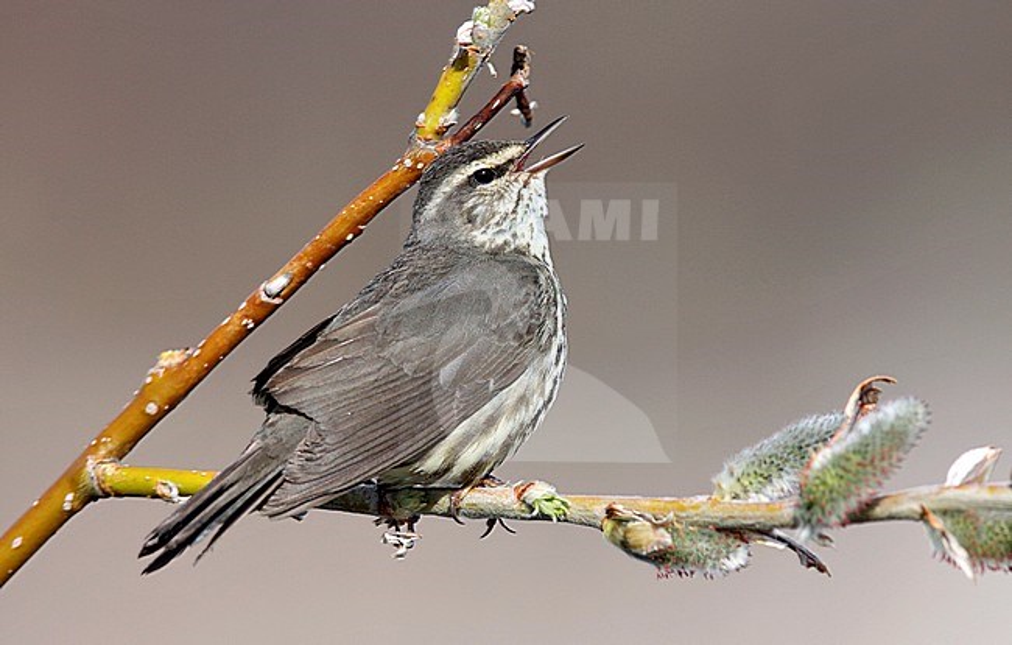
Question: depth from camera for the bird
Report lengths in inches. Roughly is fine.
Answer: 16

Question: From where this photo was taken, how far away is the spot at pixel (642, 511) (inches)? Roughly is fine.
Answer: 12

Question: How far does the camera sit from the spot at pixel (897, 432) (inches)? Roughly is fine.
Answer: 11

